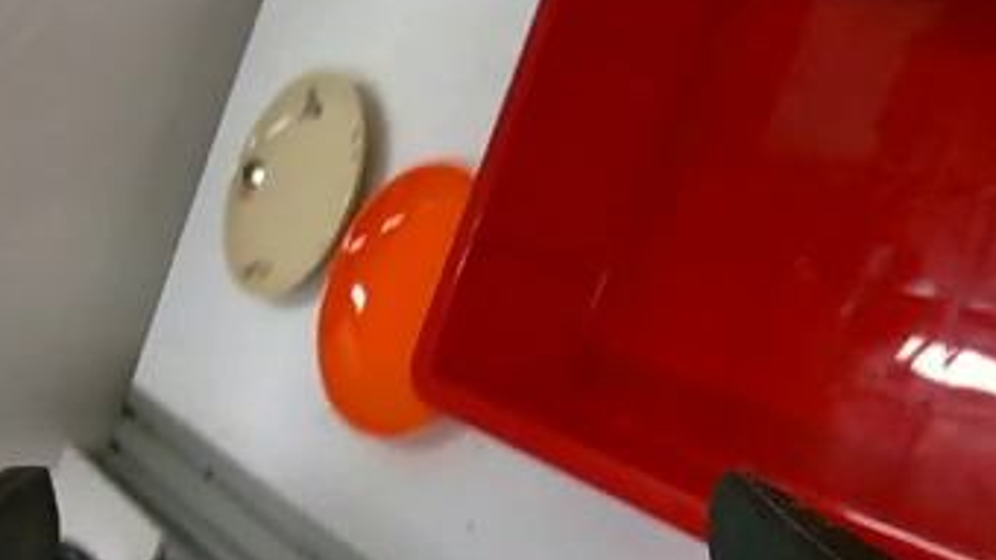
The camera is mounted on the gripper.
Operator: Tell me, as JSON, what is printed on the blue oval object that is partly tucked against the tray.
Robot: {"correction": "The oval object against the tray is orange, not blue.", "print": "none visible"}
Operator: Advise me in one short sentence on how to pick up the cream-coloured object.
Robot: Grip it gently by opposite edges, since its smooth, glossy surface could slip.
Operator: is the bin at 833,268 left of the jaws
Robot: No.
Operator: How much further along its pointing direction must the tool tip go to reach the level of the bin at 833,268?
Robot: 0.221 meters.
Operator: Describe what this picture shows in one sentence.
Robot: A shiny red tray sits on a white surface beside a glossy orange oval object and a cream oval object with small decorations, with dark gripper tips at the bottom edge.
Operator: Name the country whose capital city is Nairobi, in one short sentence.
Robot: Nairobi is the capital of Kenya.
